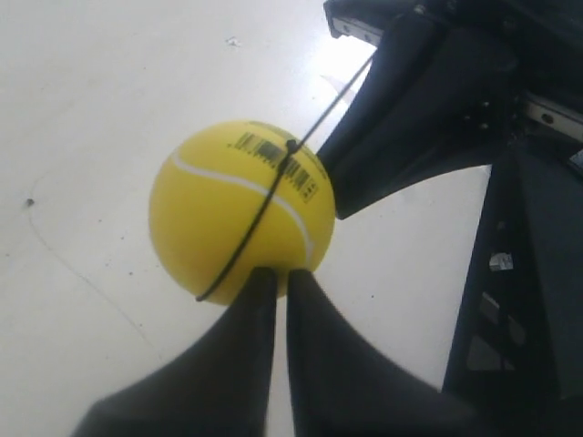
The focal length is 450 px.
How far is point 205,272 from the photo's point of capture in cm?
11.9

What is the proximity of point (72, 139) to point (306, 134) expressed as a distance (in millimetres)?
140

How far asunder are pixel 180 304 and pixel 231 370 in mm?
135

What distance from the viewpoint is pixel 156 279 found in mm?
196

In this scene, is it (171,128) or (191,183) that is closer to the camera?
(191,183)

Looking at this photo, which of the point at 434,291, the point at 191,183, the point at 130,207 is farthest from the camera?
the point at 434,291

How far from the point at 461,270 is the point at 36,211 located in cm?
24.3

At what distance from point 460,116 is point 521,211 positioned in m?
0.248

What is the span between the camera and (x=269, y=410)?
191 millimetres

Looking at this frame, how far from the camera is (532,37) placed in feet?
0.429

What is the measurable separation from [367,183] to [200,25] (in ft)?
0.724

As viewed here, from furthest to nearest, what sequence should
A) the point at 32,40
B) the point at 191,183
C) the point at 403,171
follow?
the point at 32,40 → the point at 403,171 → the point at 191,183

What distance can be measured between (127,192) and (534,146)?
0.335m

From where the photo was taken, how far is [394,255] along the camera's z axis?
0.271 meters

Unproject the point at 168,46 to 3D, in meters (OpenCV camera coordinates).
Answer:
(-0.076, -0.095, 0.284)

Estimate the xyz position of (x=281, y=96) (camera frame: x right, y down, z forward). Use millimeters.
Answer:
(-6, -70, 308)

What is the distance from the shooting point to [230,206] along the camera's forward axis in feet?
0.374

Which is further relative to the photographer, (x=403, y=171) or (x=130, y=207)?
(x=130, y=207)

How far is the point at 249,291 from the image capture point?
0.326ft

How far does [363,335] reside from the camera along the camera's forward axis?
0.752 feet

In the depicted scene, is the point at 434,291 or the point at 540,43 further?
the point at 434,291

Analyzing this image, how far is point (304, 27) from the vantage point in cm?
37.3

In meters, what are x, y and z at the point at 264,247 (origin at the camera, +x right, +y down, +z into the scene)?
(-0.007, 0.013, 0.118)
